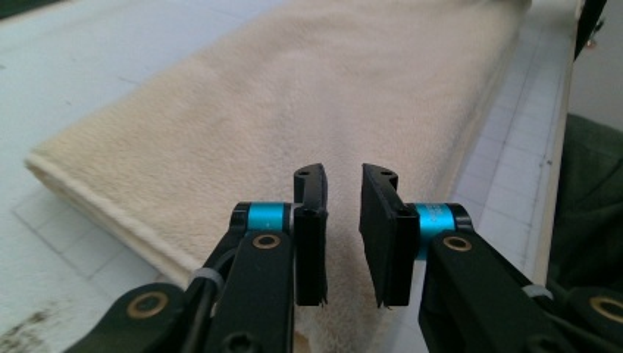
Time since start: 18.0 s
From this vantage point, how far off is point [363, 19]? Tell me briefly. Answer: Seen from the camera, point [363, 19] lies at a depth of 28.4 centimeters.
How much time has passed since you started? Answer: 18.0 s
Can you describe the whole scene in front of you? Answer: A soft, cream-coloured folded cloth lies on a white surface marked with grid lines. My black gripper, with blue bands near its two fingertips, reaches in from the bottom of the view. Some dark fabric is visible off the right edge of the surface.
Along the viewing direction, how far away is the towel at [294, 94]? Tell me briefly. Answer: Relative to the camera, the towel at [294, 94] sits at a depth of 20.8 centimeters.
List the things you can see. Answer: Folded cream towel, white gridded surface, black gripper jaws, dark fabric
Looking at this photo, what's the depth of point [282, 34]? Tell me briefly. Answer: From the lens, point [282, 34] is about 25.3 centimeters away.
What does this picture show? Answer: It shows a folded cream-coloured towel lying on a white surface, seen past the two black jaws of my gripper.
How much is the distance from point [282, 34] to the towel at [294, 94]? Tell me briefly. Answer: The towel at [294, 94] lies at a distance from point [282, 34] of about 7.5 centimeters.
